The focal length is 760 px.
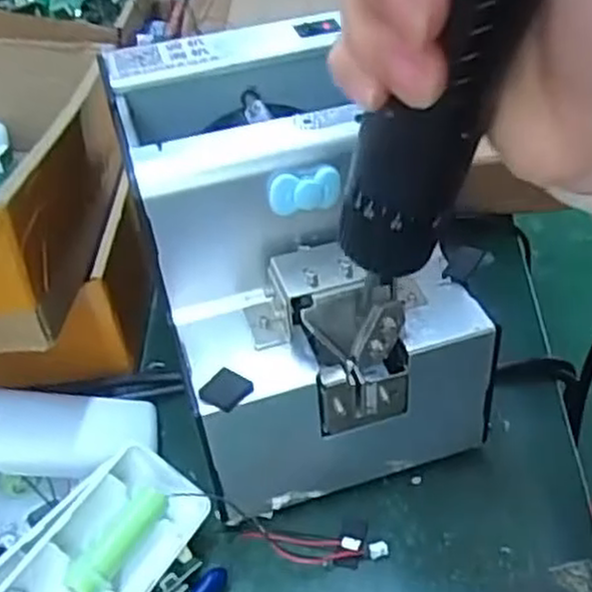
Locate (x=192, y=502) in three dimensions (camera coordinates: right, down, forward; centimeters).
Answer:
(-4.3, 8.7, 31.6)

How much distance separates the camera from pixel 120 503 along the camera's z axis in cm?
30.9

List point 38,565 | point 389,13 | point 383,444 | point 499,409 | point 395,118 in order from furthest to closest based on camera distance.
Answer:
point 499,409, point 383,444, point 38,565, point 395,118, point 389,13

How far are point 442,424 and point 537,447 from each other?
5.5 centimetres

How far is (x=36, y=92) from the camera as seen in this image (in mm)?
467

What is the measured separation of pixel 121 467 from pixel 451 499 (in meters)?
0.14

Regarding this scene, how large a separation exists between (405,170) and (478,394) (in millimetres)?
139

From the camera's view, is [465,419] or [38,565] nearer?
[38,565]

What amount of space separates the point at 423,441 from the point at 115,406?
0.15 metres

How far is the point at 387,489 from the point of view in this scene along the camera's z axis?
0.34 metres

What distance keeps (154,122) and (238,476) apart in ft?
0.54

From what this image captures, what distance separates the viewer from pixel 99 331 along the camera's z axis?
39.3 cm

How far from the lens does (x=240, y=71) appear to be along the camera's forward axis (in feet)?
1.15

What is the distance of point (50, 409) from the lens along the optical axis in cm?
35.5

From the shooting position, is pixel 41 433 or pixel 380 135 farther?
pixel 41 433

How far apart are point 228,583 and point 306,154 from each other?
0.18 meters

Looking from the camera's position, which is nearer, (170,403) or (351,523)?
(351,523)

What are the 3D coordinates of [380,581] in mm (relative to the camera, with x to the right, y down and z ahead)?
(35, 118, 307)

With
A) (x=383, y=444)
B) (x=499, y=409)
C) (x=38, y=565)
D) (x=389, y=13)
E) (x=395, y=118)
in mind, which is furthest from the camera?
(x=499, y=409)

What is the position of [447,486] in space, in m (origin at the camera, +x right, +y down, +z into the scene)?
(0.069, 0.087, 0.340)

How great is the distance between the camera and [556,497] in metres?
0.33

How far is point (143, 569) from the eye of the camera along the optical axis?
0.30 m

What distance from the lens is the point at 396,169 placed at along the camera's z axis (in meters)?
0.22
